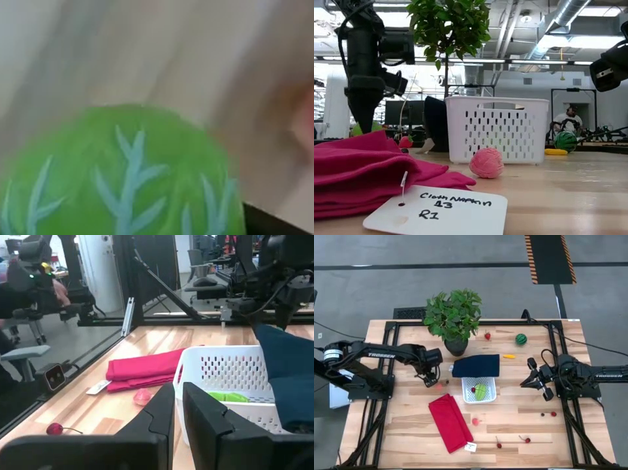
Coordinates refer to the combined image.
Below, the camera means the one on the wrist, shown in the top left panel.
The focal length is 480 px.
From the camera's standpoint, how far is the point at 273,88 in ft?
0.491

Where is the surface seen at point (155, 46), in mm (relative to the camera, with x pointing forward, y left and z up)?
(140, 1, 20)

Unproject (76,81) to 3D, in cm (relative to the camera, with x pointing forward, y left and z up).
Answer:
(13.8, 2.3, 1.0)

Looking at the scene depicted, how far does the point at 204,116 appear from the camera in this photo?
14.7 cm

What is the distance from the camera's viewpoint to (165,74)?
0.467 feet

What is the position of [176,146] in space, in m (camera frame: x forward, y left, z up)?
(0.089, -0.003, -0.005)

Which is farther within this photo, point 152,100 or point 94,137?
point 152,100

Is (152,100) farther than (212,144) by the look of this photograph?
Yes

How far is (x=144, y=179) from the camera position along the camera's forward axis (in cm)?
8.6

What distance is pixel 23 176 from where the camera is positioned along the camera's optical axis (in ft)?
0.292

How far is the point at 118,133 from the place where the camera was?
8.8cm

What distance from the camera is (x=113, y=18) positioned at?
13.6 cm

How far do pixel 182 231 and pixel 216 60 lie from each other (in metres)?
0.070

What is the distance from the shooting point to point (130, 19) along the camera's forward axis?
0.450ft

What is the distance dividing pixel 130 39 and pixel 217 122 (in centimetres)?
3.6

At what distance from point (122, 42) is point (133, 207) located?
65 mm

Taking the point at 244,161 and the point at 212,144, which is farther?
the point at 244,161

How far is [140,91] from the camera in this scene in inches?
5.59

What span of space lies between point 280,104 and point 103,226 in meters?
0.083

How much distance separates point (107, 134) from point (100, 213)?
14mm

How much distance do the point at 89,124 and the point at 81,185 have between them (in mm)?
12
